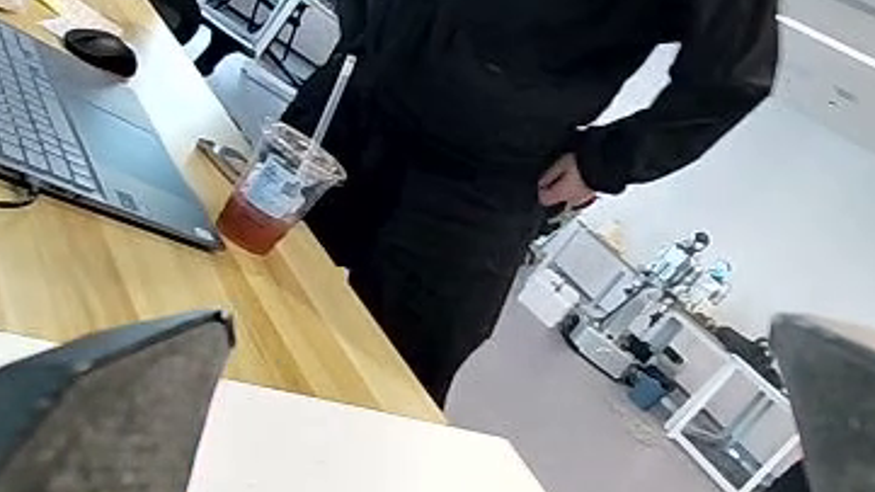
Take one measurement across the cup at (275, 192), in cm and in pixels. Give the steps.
Actual span ≈ 7.1 cm
Edges: (250, 168), (302, 219)
Span in pixels = sqrt((302 - 250)^2 + (219 - 168)^2) = 73 px
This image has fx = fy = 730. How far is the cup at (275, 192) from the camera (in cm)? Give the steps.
Distance from the camera = focal length * actual span / span in pixels = 730 * 7.1 / 73 = 71.0 cm
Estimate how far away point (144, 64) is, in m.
1.00
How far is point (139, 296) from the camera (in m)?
0.54
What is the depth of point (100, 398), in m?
0.07
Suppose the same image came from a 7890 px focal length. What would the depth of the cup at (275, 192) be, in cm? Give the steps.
Distance from the camera = focal length * actual span / span in pixels = 7890 * 7.1 / 73 = 767.4 cm
